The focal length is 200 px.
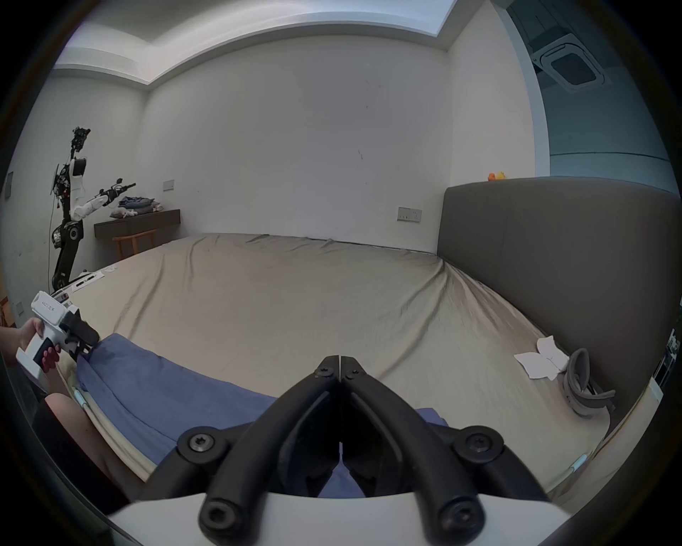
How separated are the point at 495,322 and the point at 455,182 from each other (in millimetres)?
1105

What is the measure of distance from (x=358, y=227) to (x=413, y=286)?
2.639 feet

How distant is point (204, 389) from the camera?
240mm

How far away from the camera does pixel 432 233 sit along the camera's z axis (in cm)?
140.6

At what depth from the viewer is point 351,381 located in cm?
7.9

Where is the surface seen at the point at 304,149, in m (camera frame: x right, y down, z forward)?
(-0.264, -0.889, 1.265)

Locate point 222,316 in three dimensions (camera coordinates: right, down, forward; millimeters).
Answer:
(-302, 110, 448)

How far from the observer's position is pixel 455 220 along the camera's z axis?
111.7cm

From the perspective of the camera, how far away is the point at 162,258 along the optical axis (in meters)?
0.802

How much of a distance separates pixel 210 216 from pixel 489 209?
1.969 metres

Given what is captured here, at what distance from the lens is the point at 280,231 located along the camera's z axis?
4.844ft

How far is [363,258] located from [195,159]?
169.4 centimetres

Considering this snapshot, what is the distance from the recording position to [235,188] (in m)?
1.374

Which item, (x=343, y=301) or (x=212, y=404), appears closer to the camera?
(x=212, y=404)

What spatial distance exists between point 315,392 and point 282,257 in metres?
0.944

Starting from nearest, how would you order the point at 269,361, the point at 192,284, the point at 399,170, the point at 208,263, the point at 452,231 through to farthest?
the point at 269,361
the point at 192,284
the point at 208,263
the point at 452,231
the point at 399,170

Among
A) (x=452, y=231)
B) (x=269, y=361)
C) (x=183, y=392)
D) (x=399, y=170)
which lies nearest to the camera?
(x=183, y=392)

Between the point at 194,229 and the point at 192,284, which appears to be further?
the point at 194,229

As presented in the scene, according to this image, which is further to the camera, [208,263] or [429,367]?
[208,263]

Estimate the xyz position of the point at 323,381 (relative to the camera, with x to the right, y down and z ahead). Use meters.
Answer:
(-0.008, 0.048, 0.081)

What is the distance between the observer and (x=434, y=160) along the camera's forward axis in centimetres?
122.6

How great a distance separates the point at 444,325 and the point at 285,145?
1496 mm

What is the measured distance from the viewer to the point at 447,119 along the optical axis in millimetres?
1099
